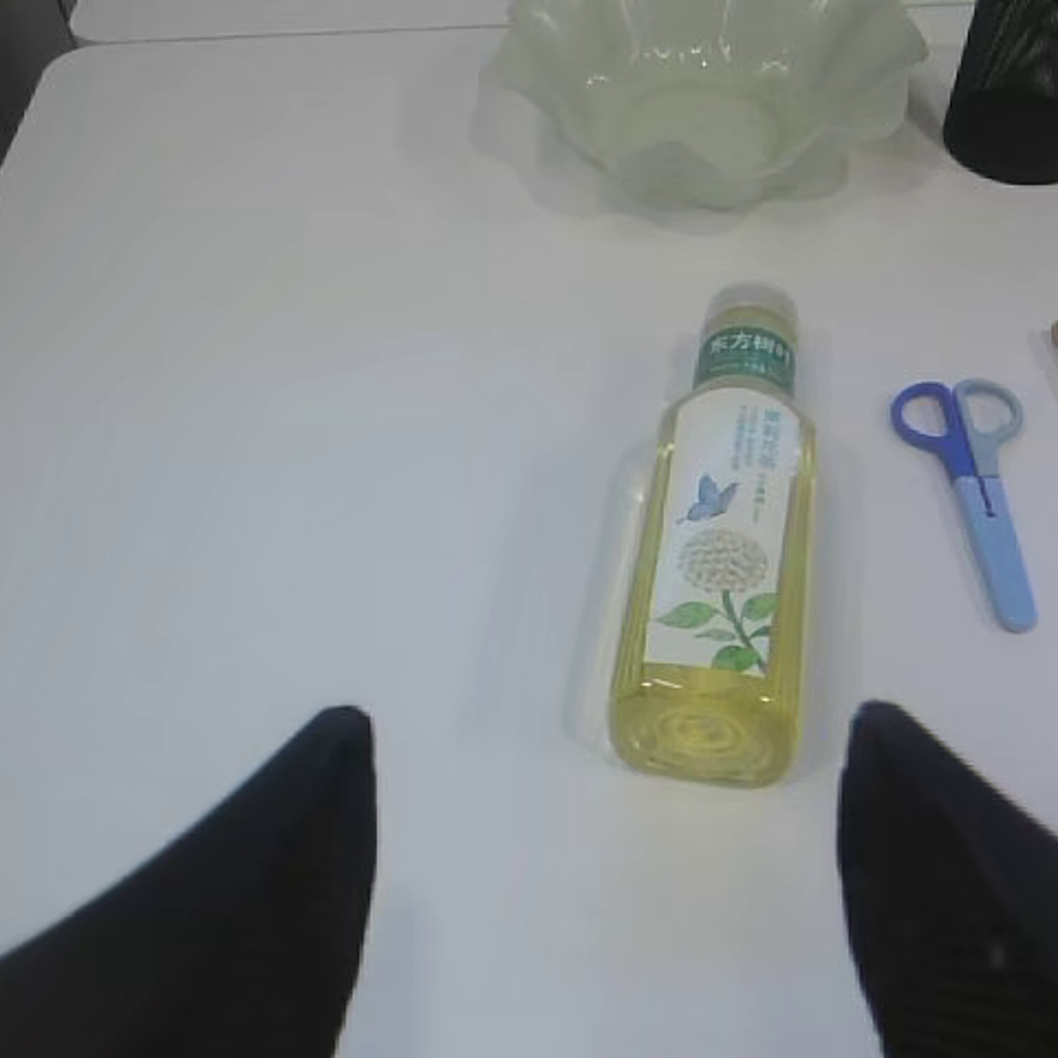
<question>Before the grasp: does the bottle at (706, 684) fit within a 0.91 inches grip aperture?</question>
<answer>No.</answer>
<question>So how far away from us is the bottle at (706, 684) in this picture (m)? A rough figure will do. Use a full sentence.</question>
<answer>In camera coordinates, the bottle at (706, 684) has a depth of 0.33 meters.</answer>
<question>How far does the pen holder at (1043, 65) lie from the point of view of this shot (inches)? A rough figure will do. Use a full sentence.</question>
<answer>The depth of the pen holder at (1043, 65) is 21 inches.</answer>
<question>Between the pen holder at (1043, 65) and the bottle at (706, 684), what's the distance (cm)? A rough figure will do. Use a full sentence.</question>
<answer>The actual distance between the pen holder at (1043, 65) and the bottle at (706, 684) is close to 37 centimeters.</answer>
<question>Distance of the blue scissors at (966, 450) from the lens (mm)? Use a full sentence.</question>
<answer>In camera coordinates, the blue scissors at (966, 450) has a depth of 448 millimeters.</answer>
